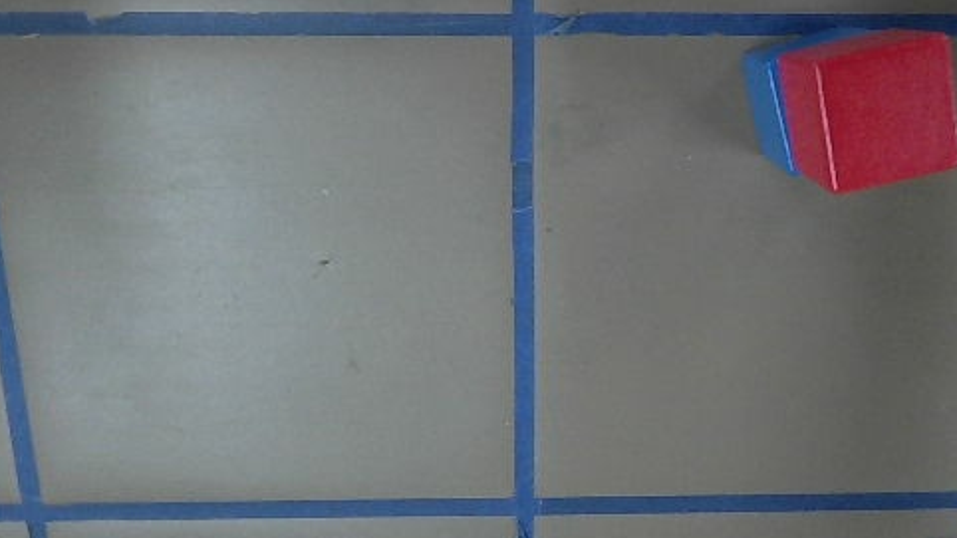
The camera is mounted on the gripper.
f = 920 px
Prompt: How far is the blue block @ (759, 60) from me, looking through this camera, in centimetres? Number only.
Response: 38.5

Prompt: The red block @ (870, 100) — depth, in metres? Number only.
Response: 0.329

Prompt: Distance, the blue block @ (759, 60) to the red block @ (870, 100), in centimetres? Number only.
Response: 6.7

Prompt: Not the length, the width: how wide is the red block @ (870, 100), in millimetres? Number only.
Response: 60

